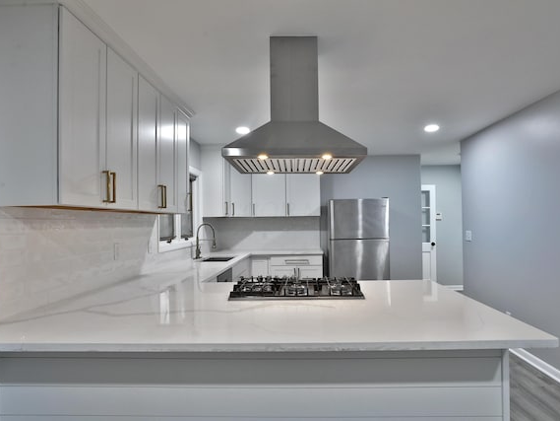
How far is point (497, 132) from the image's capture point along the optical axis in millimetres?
3688

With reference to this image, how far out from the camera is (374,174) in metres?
5.57

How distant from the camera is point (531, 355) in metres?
3.14

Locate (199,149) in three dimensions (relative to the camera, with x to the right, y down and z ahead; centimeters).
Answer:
(-105, -80, 461)

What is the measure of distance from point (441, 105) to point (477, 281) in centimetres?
231

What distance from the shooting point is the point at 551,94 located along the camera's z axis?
282 cm

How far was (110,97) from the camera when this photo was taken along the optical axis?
1.83 m

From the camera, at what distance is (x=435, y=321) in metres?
1.39

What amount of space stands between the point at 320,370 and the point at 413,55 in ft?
6.21

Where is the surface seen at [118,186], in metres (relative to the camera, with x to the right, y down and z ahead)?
(-0.86, -0.13, 1.90)

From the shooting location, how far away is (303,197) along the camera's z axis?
489 centimetres

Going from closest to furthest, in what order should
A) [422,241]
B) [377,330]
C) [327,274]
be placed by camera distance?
[377,330] → [327,274] → [422,241]

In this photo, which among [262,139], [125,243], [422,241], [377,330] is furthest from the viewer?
[422,241]

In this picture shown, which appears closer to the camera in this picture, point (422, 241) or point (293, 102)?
point (293, 102)

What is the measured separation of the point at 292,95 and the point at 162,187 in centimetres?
111

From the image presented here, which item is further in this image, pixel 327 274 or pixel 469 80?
pixel 327 274

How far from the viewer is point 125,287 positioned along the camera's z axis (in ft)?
7.28

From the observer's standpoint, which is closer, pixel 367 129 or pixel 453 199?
pixel 367 129

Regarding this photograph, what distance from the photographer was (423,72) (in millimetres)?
2394

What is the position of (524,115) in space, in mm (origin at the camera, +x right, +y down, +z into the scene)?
(2281, -883, 3218)

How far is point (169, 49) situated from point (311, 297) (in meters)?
1.63

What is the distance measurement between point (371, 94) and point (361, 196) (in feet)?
9.50

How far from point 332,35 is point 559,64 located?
162cm
